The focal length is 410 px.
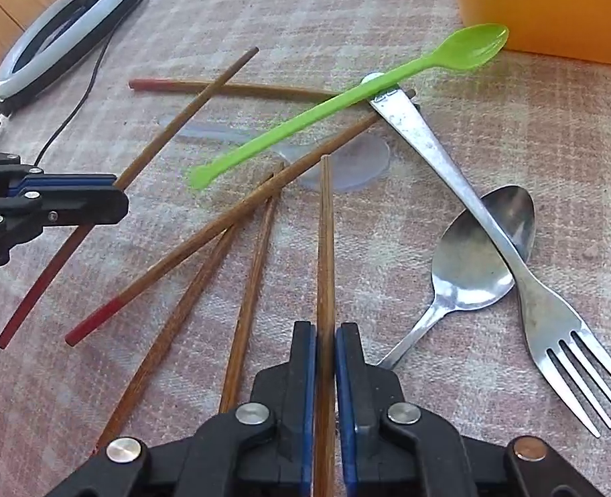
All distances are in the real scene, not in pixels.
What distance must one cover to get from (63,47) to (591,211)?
0.45 m

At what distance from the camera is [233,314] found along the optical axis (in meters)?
0.18

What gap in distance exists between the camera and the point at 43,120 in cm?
33.2

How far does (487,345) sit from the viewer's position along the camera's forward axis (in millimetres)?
135

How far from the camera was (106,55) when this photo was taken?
0.34 m

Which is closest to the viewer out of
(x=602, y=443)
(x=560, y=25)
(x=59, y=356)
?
(x=602, y=443)

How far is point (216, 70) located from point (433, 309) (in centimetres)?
20.7

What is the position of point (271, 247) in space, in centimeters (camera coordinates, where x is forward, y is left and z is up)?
(18.3, 1.5, 0.0)

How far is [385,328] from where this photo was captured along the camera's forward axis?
0.497 ft

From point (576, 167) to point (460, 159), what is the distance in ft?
0.17

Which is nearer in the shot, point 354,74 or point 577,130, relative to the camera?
point 577,130

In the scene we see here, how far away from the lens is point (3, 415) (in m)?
0.20

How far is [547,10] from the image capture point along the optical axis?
0.14 metres

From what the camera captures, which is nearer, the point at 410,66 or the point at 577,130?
the point at 577,130

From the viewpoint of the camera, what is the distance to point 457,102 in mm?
179

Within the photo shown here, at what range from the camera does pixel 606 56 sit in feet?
0.49

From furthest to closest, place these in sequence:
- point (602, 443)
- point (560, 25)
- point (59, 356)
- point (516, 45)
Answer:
point (59, 356) > point (516, 45) > point (560, 25) > point (602, 443)

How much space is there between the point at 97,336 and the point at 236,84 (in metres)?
0.16

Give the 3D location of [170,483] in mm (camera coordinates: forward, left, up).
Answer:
(65, 25, -44)

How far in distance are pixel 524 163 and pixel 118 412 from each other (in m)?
0.22

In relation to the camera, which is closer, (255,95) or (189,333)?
(189,333)

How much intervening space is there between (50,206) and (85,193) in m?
0.02

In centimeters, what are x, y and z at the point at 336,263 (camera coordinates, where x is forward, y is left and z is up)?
(16.9, -1.3, -0.6)
